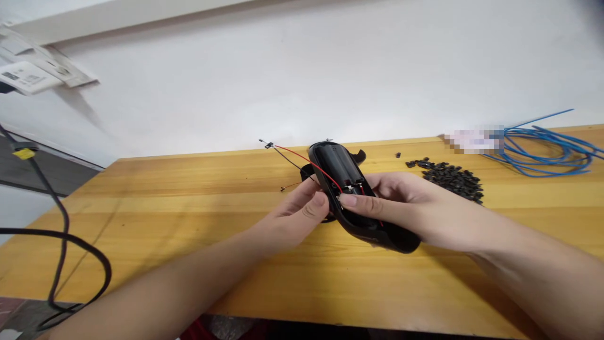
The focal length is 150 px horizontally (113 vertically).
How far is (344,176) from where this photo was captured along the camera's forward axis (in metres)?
0.146

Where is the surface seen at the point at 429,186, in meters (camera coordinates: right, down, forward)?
(0.109, 0.017, 0.129)

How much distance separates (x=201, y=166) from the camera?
39.7 centimetres

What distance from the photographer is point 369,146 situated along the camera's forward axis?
370mm

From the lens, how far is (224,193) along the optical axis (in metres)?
0.322

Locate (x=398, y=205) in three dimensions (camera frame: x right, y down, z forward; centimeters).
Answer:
(7.3, 3.4, 11.4)

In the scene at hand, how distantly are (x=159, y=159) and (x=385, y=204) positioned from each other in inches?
23.14

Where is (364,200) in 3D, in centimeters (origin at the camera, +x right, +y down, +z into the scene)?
(5.3, 3.3, 12.8)

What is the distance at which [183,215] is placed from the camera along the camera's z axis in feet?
0.988

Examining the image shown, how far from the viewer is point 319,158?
0.150m

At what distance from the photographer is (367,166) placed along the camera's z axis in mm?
332

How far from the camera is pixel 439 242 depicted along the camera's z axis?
105mm

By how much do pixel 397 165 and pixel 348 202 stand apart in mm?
257

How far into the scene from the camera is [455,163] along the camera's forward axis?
1.000ft
